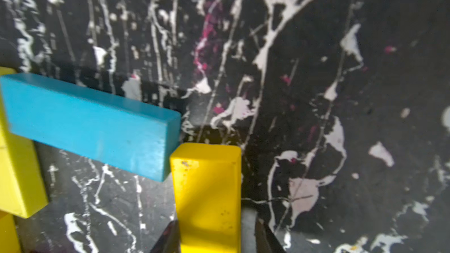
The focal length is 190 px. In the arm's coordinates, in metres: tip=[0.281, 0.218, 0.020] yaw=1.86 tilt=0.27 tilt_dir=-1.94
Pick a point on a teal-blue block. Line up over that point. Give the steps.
Teal-blue block: pixel (87, 123)
Spot straight below the gripper: (220, 230)
Offset right in the picture: about -0.063 m
Offset up in the picture: about 0.049 m
Picture right, in the arm's axes = (cos(yaw), sin(yaw)) = (cos(1.86), sin(1.86)) = (-0.285, 0.958)
Picture up, in the arm's axes = (-sin(yaw), cos(yaw)) = (-0.958, -0.285)
Move = offset right * picture right + offset up * picture up = -0.063 * (-0.285, 0.958) + 0.049 * (-0.958, -0.285) = (-0.029, -0.074) m
New position = tip + move = (0.281, 0.218) + (-0.029, -0.074) = (0.252, 0.144) m
Distance to move = sqrt((-0.029)^2 + (-0.074)^2) = 0.079 m
Lined up already (within 0.02 m)? 0.079 >= 0.02, so no
